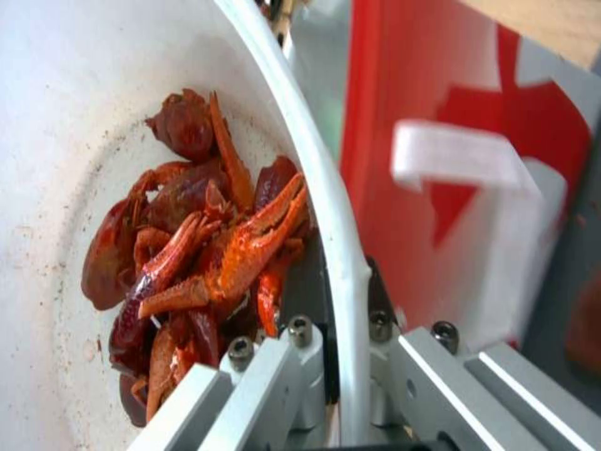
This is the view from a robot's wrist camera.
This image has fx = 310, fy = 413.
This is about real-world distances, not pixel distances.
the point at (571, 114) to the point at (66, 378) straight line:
33.6cm.
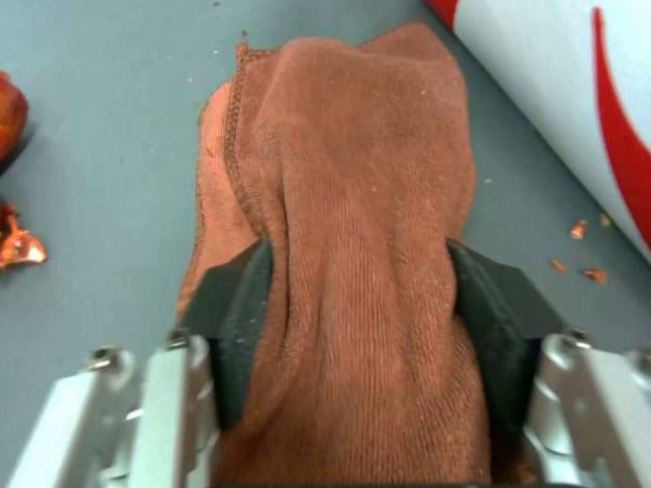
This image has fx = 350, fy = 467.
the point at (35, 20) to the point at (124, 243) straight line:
19.6cm.
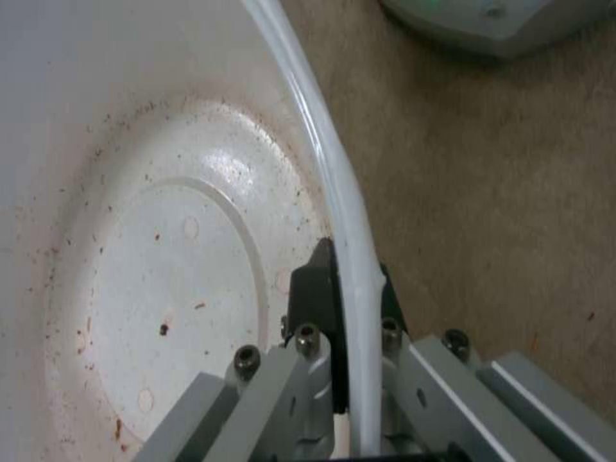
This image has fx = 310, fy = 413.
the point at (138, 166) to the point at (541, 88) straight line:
66.5cm.
